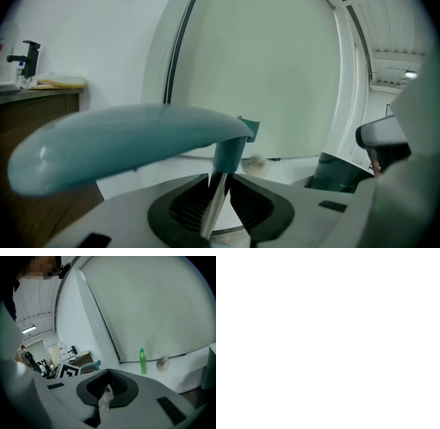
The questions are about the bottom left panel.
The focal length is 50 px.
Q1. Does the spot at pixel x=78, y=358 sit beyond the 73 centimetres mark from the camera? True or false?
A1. false

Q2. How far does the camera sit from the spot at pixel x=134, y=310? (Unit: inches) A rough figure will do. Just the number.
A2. 15

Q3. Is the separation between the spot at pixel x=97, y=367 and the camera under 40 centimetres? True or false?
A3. true

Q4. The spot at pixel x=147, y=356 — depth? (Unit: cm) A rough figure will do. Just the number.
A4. 45

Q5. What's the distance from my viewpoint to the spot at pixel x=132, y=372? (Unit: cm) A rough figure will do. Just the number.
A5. 48

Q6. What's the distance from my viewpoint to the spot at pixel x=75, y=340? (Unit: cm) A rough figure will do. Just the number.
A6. 74

